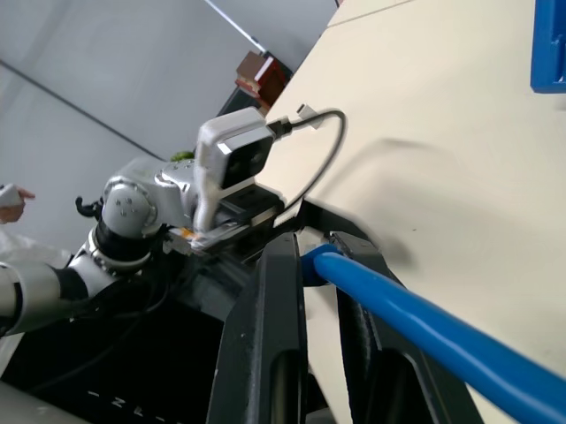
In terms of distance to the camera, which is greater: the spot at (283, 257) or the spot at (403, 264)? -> spot at (403, 264)
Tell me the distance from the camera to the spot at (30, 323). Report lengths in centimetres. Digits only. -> 28.8
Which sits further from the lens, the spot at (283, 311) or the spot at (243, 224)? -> spot at (243, 224)
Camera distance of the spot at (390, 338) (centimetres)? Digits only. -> 6.1
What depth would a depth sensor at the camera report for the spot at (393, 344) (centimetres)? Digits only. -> 6.0
